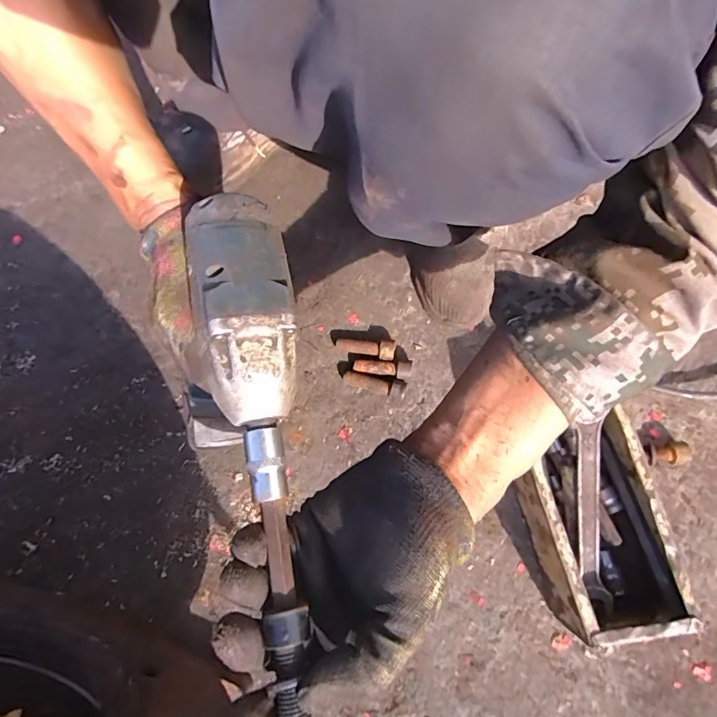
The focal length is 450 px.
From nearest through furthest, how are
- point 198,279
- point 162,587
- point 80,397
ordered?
1. point 198,279
2. point 162,587
3. point 80,397

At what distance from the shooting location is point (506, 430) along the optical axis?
271 mm

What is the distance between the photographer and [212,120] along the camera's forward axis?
513 millimetres

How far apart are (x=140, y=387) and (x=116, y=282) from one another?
0.440 ft

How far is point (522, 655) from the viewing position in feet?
1.459

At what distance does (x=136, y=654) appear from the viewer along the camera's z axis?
37.7cm

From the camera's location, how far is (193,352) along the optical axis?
291 millimetres

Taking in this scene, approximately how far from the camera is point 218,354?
24.3 cm

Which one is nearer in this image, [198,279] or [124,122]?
[198,279]

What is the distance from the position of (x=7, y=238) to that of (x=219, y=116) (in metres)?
0.305

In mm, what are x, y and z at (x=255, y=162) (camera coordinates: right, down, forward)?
(-125, -237, 549)

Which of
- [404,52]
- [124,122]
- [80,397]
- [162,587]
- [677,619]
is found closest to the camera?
[404,52]

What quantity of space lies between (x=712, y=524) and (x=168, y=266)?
22.49 inches

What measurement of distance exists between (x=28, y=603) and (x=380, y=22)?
1.711 ft

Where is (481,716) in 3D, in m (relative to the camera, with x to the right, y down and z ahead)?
(0.117, 0.340, 0.430)

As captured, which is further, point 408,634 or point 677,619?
point 677,619

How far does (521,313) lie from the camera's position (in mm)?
291

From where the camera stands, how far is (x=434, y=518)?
240 millimetres

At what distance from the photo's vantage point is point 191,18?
1.378 ft

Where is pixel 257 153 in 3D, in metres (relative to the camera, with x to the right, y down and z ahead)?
(-0.121, -0.246, 0.546)

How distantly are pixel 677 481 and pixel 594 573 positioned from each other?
15.4cm

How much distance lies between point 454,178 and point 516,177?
0.073 feet

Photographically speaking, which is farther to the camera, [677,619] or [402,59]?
[677,619]
